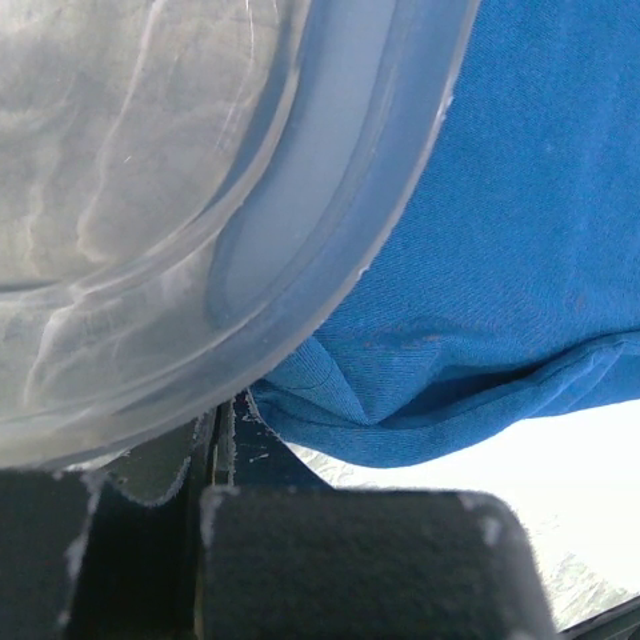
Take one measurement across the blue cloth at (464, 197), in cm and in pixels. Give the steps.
True size ≈ 14.4 cm
Opposite edges: (464, 62), (464, 446)
Size in the image = 446 - 62 = 384 px
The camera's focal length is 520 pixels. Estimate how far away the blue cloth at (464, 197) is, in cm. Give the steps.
Depth = focal length × true size / size in the image = 520 × 14.4 / 384 = 19.5 cm
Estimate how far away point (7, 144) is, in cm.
11.7
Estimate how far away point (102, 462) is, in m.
0.157
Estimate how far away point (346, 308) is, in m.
0.178
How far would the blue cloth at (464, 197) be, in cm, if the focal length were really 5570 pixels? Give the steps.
Depth = focal length × true size / size in the image = 5570 × 14.4 / 384 = 208.9 cm
